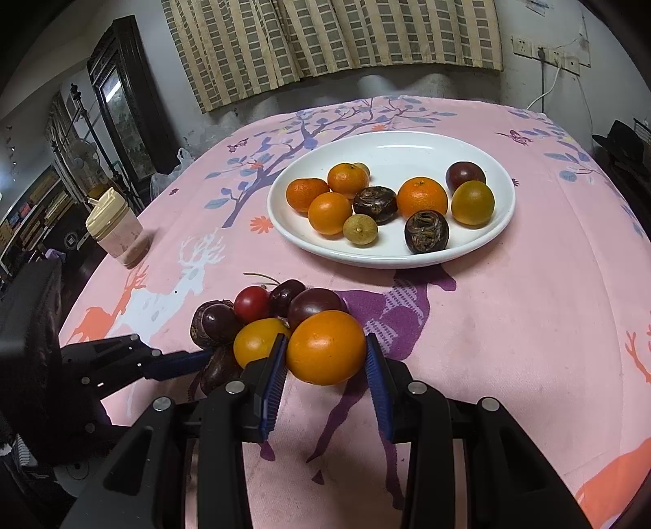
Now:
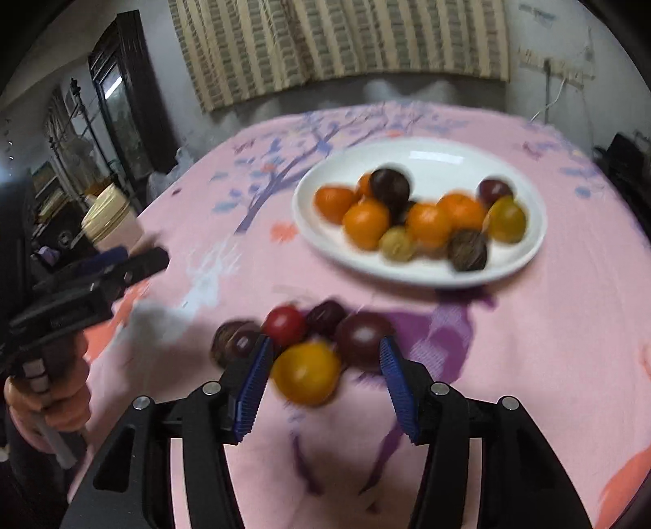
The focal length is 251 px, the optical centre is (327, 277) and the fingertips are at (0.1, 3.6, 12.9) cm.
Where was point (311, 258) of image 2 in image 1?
[282, 245]
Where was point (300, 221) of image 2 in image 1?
[272, 212]
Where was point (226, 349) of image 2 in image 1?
[199, 326]
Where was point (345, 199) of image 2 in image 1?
[313, 191]
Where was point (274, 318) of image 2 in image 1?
[242, 298]
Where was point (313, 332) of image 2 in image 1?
[276, 309]
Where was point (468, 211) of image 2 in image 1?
[428, 195]
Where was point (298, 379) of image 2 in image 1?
[253, 347]
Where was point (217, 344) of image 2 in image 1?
[194, 323]
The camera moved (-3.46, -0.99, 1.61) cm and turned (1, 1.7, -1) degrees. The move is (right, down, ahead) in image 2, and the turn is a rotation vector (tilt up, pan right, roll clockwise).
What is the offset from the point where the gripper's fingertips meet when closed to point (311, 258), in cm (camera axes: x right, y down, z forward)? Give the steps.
Same point in image 1: (282, 245)
Lens distortion: small
Corrected for the turn = (282, 245) rotated by (-1, -1.7, 1) degrees = (275, 248)
Disparity in x = 275 - 311 = -36 px
Pixels from centre = 275 - 327 = -52 px
Depth = (focal length × move right - pixels from centre × move ahead) / disparity = (251 × (-3.46) - (-52) × 1.61) / (-36) = (-868.46 - (-83.72)) / (-36) = -784.74 / (-36) = 21.8 cm
Right of the camera = (x - centre x) × depth / focal length = (311 - 327) × 21.8 / 251 = -1.4 cm
Down from the camera = (y - centre y) × depth / focal length = (258 - 277) × 21.8 / 251 = -1.7 cm
From the fingertips = (right, down, depth) - fingertips = (-1.4, -1.7, 21.8) - (0.1, 3.6, 12.9) = (-1.5, -5.3, 8.9) cm
Is that point where the fingertips would close? no
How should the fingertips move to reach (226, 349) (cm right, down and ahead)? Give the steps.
Same point in image 1: (199, 326)
Lens distortion: too large to triangulate
Depth ≈ 15.4 cm
Right of the camera ≈ -6.8 cm
Down from the camera ≈ 4.9 cm
From the fingertips = (right, down, depth) - fingertips = (-6.8, 4.9, 15.4) - (0.1, 3.6, 12.9) = (-6.9, 1.3, 2.5) cm
Is that point where the fingertips would close? no
